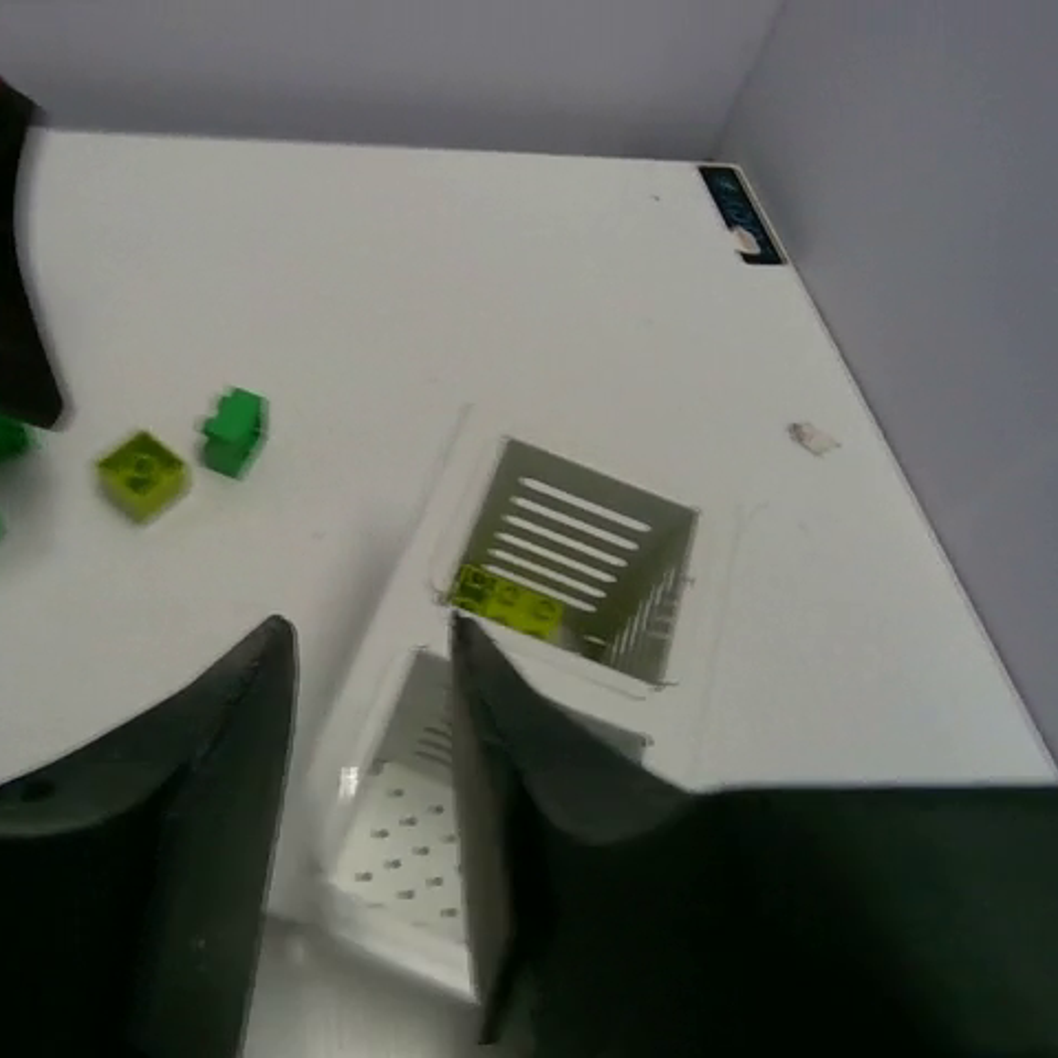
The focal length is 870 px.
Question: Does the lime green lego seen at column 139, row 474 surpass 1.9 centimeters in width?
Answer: Yes.

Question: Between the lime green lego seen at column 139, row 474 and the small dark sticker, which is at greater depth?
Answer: small dark sticker

